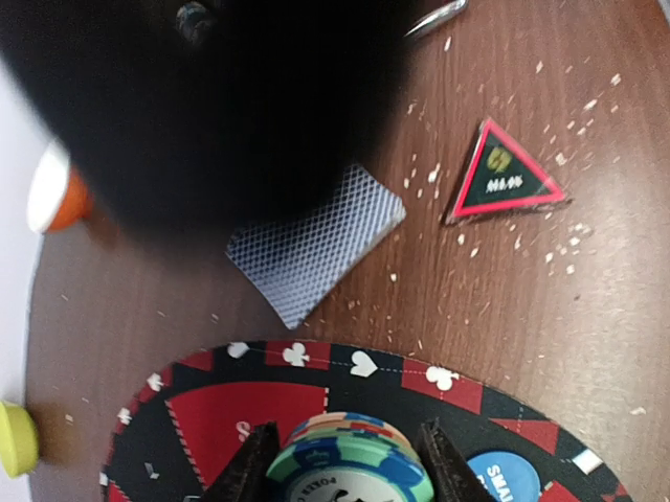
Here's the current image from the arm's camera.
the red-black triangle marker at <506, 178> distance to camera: 0.167 meters
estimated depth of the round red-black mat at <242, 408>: 0.204 meters
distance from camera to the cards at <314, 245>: 0.179 meters
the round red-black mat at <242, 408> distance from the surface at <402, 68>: 0.248 meters
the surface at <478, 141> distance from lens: 0.176 meters
